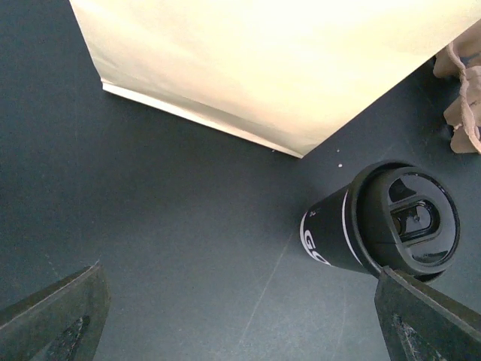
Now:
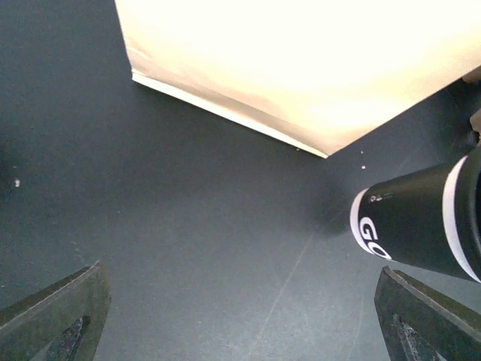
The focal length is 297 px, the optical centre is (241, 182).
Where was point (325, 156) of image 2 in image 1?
[301, 156]
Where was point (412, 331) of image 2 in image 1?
on the gripper
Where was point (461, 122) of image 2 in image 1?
[435, 117]
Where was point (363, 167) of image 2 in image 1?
[340, 165]
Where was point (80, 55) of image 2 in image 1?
[48, 67]
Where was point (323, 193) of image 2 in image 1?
[301, 193]
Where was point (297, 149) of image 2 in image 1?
[273, 150]
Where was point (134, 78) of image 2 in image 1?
[104, 88]
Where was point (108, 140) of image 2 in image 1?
[80, 151]
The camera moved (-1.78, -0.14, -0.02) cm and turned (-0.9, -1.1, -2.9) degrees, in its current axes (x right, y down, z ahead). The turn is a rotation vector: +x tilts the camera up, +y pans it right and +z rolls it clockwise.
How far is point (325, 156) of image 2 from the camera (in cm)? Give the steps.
In image 1: (301, 156)
Lens distortion: small
Without the rotation = (301, 156) rotated by (0.9, 1.1, 2.9) degrees = (308, 154)
Disparity in x = 308 − 325 = -17 px
Pixels from centre = 308 − 241 = 67 px
Depth = (focal length × move right − pixels from centre × move ahead) ÷ disparity = (297 × (-1.78) − 67 × (-0.02)) ÷ (-17) = (-528.66 − (-1.34)) ÷ (-17) = -527.32 ÷ (-17) = 31.0 cm
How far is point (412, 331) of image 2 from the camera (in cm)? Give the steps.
In image 1: it moves with the camera, so can't triangulate
Depth by eye ≈ 7.9 cm
